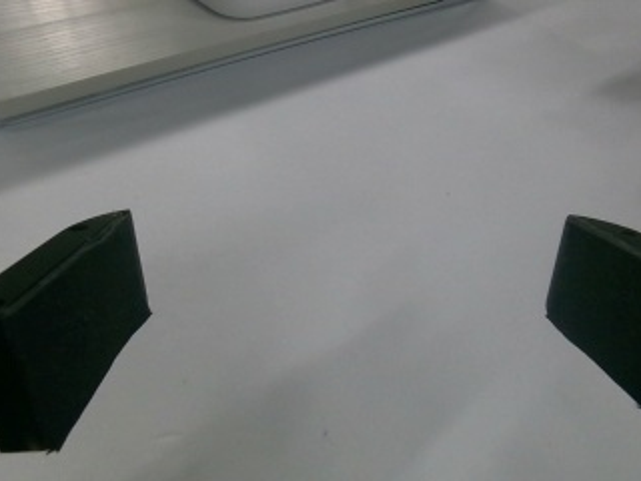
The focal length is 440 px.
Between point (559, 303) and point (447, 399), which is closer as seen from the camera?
point (559, 303)

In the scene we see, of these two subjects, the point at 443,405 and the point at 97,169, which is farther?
the point at 97,169

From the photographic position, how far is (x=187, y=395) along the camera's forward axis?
0.141 metres

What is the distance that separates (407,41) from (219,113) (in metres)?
0.162

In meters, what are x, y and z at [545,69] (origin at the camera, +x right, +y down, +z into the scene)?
(0.164, -0.124, 0.315)

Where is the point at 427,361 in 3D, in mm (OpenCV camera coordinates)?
(39, 44, 158)

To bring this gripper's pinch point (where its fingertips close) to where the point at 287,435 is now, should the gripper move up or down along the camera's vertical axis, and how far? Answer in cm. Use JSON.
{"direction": "down", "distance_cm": 6.0}

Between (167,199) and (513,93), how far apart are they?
0.762 ft

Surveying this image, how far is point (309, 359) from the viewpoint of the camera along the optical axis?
0.505ft

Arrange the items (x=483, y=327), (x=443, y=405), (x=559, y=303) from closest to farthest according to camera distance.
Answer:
(x=559, y=303)
(x=443, y=405)
(x=483, y=327)

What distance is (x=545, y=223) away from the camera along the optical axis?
0.212 m

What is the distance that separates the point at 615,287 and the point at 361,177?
149 mm

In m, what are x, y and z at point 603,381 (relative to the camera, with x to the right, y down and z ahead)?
(0.105, 0.053, 0.161)

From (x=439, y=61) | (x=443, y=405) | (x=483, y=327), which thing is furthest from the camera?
(x=439, y=61)

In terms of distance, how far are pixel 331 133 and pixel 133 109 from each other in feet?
0.353

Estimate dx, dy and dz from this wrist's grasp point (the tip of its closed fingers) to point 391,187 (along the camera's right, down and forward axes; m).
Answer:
(0.026, -0.028, 0.105)

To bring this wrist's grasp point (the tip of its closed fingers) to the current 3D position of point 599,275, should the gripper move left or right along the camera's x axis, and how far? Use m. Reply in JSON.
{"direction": "right", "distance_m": 0.044}

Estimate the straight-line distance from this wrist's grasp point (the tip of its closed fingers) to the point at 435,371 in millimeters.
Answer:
71

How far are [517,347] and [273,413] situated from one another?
96 mm

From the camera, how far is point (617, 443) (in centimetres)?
14.7

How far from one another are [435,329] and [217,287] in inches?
3.38

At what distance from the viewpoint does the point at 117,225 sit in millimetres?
83

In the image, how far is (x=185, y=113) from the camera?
0.235 metres

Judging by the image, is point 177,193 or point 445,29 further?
point 445,29

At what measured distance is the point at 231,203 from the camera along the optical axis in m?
0.197

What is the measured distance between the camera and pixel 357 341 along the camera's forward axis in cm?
16.0

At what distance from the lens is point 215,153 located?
21.8 cm
